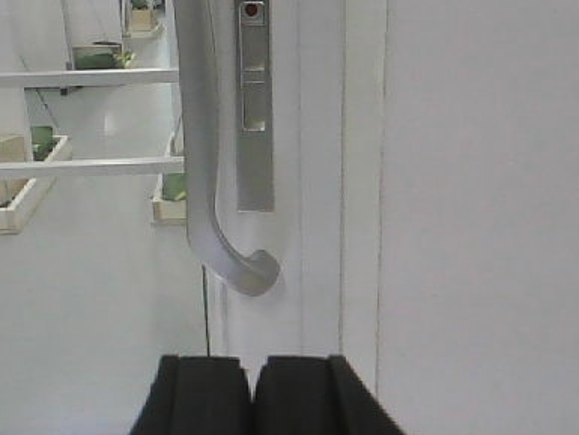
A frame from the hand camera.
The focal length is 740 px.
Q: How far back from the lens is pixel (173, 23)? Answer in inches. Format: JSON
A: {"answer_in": 18.9}
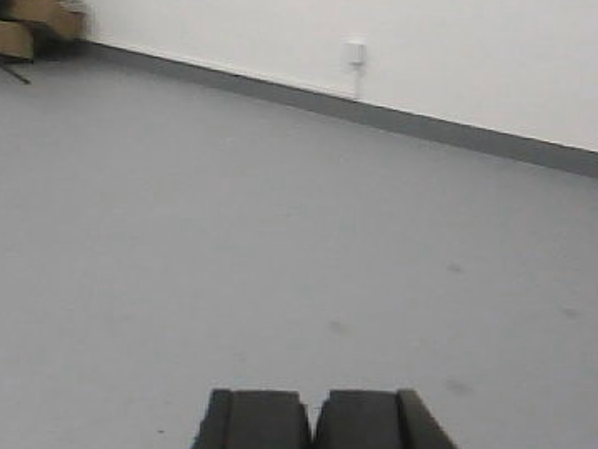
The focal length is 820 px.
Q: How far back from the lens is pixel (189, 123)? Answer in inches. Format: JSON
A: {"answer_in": 140.9}
